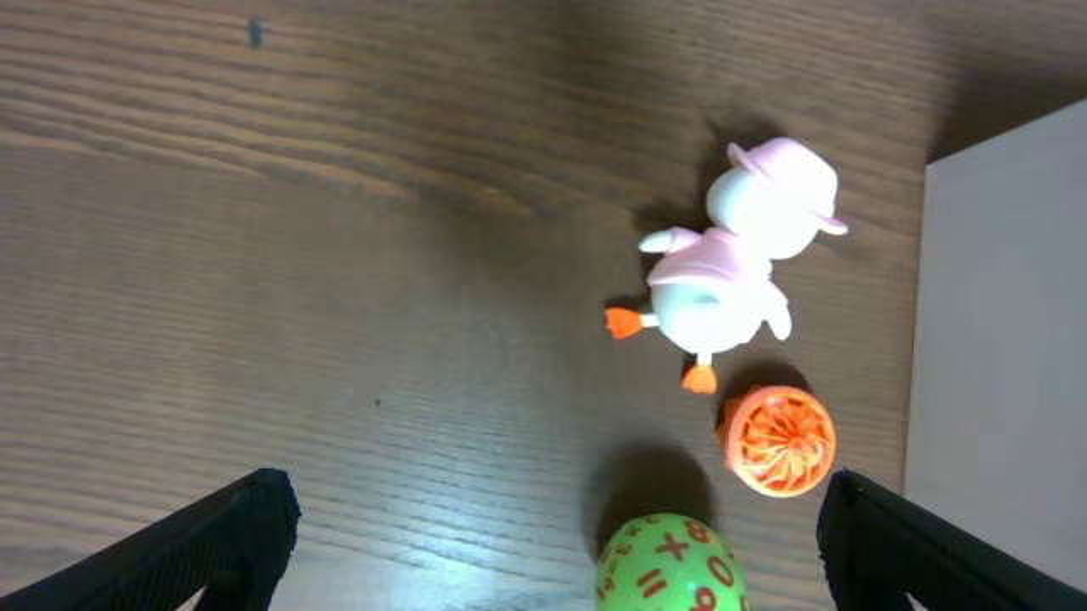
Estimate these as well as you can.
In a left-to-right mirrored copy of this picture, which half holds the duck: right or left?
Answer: Left.
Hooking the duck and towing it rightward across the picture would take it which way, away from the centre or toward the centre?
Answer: Away from the centre.
